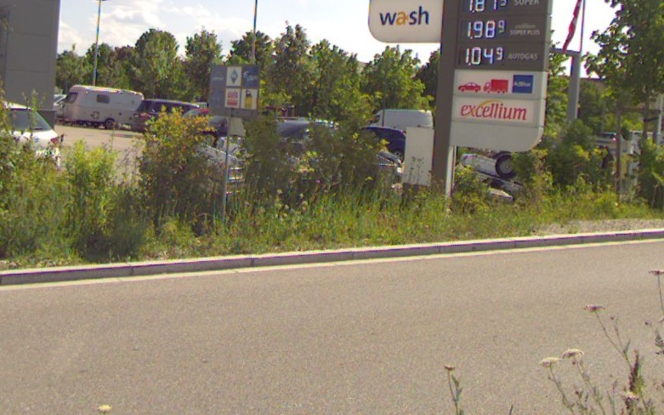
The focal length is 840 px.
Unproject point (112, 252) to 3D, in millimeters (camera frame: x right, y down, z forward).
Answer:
(-1834, 369, 6888)

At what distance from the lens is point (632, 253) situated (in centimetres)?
906

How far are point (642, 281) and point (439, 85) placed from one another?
5939mm

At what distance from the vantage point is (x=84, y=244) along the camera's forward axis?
7.11 meters

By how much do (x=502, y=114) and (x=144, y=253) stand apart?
6.90 metres

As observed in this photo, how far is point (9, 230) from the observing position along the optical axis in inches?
272

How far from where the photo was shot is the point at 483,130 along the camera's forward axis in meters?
12.6

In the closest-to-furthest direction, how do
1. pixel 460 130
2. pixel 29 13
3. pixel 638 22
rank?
1. pixel 460 130
2. pixel 638 22
3. pixel 29 13

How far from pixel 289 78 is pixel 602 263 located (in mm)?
27708

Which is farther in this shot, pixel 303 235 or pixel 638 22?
pixel 638 22

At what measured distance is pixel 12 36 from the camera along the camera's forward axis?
22.1 metres

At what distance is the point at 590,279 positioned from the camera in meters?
7.62

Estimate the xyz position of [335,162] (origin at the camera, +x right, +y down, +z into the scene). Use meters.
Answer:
(0.02, -0.54, 10.30)

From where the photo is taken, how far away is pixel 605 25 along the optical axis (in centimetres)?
1765

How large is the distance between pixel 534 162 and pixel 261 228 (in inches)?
330

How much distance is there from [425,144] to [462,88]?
1.43 metres

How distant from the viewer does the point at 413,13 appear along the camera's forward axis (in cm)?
1319

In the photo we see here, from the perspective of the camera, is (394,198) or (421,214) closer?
(421,214)

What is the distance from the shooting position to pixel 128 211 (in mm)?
8160

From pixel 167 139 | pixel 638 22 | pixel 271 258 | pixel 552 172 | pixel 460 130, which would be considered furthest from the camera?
pixel 638 22

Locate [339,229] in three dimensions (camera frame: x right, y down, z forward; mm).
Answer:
(54, 209, 8874)

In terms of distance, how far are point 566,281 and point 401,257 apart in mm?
1372

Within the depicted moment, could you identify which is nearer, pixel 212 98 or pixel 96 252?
pixel 96 252
